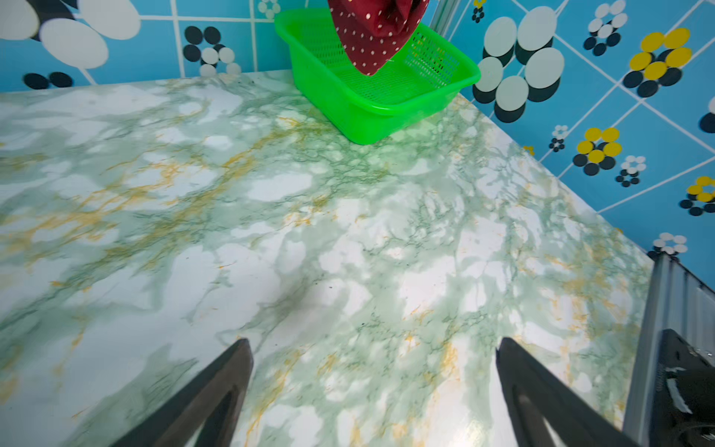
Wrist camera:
The forward distance from the fingertips along the tool axis to the bright green perforated plastic basket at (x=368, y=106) is 12 in.
Measured from the fingertips, the cloth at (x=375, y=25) is 9 in away.
Relative to where the jaws point in the wrist view, the bright green perforated plastic basket is 2 in up.
